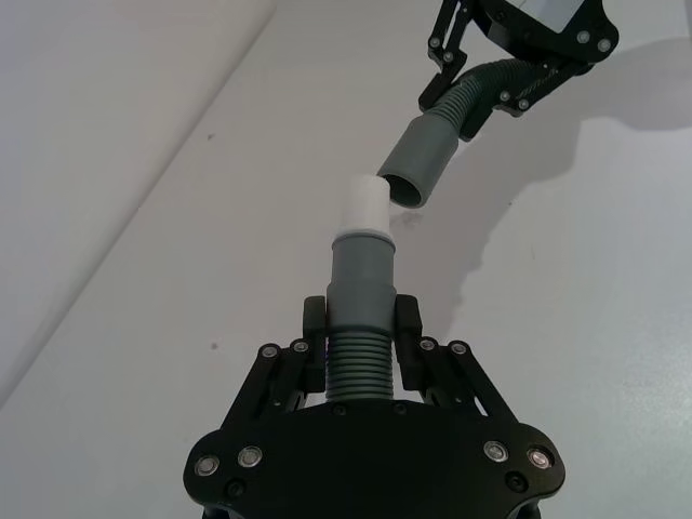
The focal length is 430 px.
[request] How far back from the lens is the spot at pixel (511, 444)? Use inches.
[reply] About 4.2 inches from the camera.
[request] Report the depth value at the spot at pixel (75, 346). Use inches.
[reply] The depth is 14.5 inches.
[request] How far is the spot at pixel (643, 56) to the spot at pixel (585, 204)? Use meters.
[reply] roughly 0.161 meters
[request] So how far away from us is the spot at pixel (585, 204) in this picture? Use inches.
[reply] Depth: 11.6 inches.
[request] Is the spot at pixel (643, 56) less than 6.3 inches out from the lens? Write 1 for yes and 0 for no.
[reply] 0
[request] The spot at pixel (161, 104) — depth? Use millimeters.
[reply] It's 506 millimeters away.
